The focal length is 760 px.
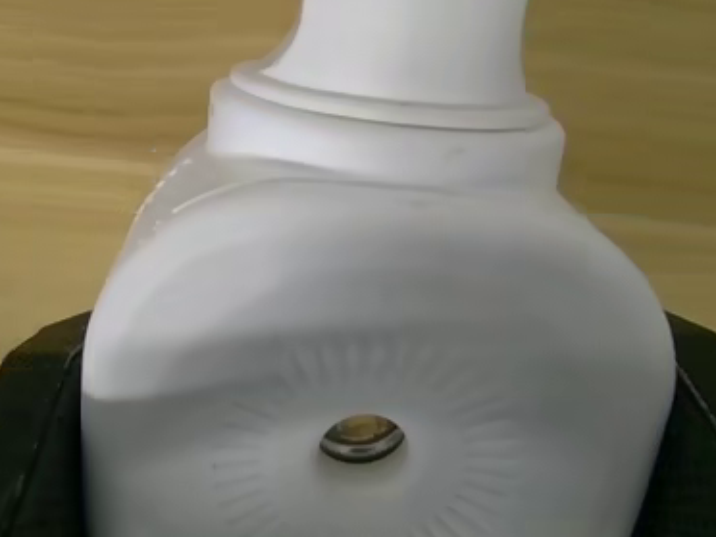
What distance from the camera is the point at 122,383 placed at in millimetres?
66

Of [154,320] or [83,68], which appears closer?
[154,320]

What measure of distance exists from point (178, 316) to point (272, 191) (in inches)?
0.53

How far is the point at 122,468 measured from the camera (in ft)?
0.228

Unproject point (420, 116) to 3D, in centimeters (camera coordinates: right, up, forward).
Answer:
(0.5, 1.3, 6.6)

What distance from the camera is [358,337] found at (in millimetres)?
66

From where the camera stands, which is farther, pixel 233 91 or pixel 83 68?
pixel 83 68

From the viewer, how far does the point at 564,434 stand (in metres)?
0.073

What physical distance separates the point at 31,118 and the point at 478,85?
13.2 cm

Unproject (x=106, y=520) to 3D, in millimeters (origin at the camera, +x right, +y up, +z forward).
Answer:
(-25, -25, 73)

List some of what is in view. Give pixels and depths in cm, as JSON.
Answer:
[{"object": "mosquito repellent heater", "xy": [378, 455], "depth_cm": 7.8}]

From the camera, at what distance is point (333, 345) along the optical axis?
66 millimetres

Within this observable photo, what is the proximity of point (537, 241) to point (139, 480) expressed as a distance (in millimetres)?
42

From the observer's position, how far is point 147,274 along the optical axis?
0.214ft

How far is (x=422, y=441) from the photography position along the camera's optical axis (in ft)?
0.239

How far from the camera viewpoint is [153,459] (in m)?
0.069
